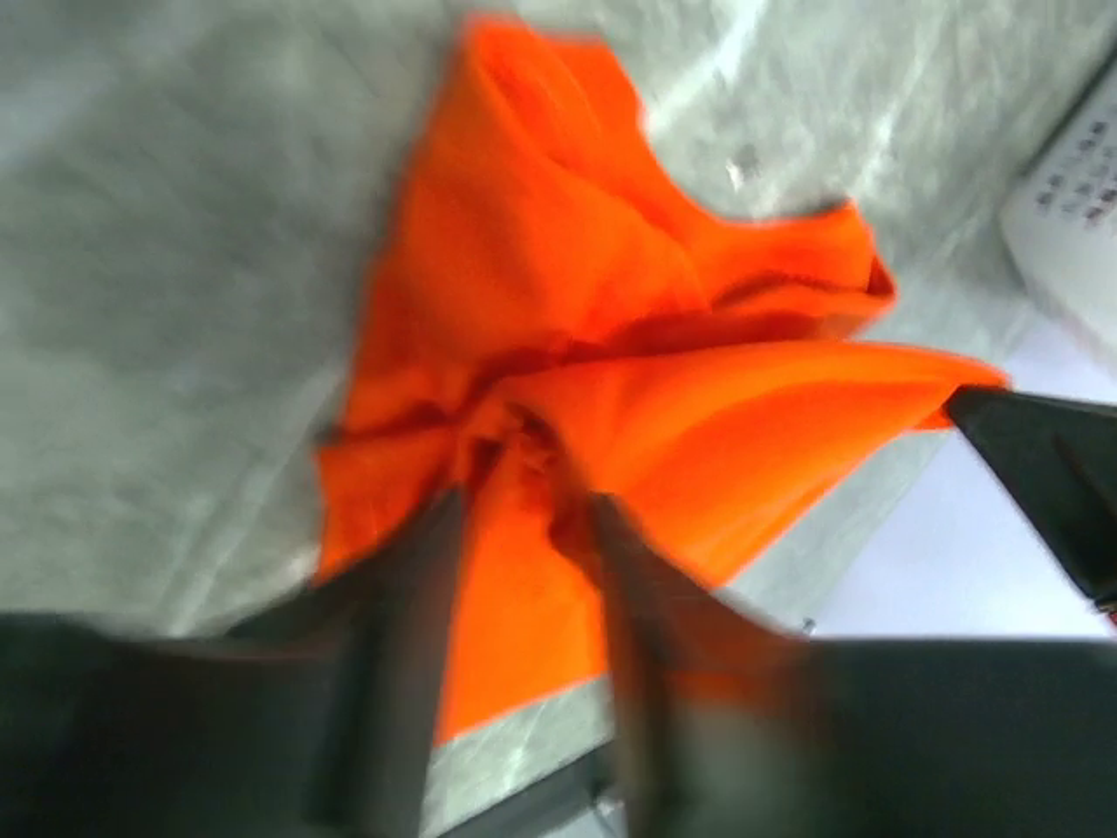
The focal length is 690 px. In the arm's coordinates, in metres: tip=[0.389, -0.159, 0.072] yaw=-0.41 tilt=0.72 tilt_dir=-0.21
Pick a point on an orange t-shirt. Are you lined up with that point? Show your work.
Orange t-shirt: at (559, 297)
Where the gripper would land, going straight down: (417, 398)
Gap right in the picture ≈ 0.032 m
Gap up in the picture ≈ 0.026 m
Picture right, in the arm's axes = (cos(yaw), sin(yaw)) = (cos(-0.41), sin(-0.41)) = (0.917, -0.399)
Picture up, in the arm's axes = (-sin(yaw), cos(yaw)) = (0.399, 0.917)
Move = gap right * picture right + gap up * picture up = 0.032 * (0.917, -0.399) + 0.026 * (0.399, 0.917) = (0.040, 0.011) m
Goal = tip + move = (0.389, -0.159) + (0.040, 0.011) = (0.429, -0.148) m
Length of the move = sqrt(0.040^2 + 0.011^2) = 0.041 m
Lined up (within 0.02 m)? 0.041 >= 0.02, so no
